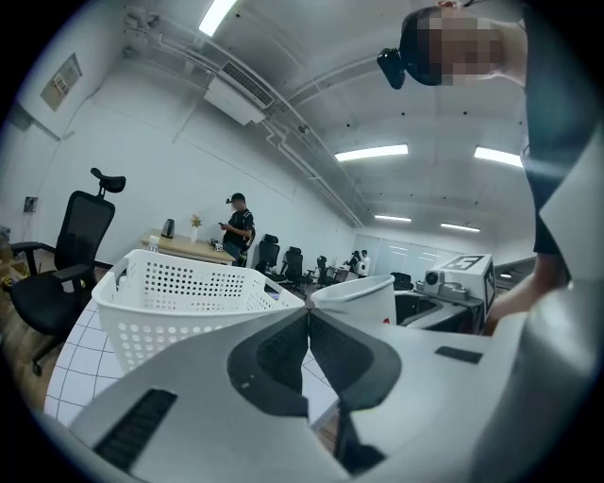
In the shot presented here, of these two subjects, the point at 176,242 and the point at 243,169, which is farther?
the point at 243,169

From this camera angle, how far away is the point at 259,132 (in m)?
2.438

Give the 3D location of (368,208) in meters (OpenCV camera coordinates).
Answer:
(2.313, -1.152, 4.765)

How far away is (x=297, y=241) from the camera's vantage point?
379.1cm

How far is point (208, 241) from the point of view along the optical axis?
195.6cm

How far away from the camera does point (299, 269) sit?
348.3 cm

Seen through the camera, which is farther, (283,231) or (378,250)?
(378,250)

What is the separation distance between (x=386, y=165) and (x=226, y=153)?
3.661 metres

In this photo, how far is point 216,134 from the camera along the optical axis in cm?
186.1

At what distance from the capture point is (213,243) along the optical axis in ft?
5.756

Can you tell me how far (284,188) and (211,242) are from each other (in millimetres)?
2057

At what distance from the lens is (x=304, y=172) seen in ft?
9.974

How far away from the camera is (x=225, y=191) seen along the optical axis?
2227 mm

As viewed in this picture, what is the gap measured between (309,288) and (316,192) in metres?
2.776

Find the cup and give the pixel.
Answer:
[363, 299]

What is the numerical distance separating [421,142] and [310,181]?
2.831m

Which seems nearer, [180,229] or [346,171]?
[180,229]

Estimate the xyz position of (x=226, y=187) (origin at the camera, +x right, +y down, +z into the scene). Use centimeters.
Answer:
(-133.8, -94.5, 223.4)
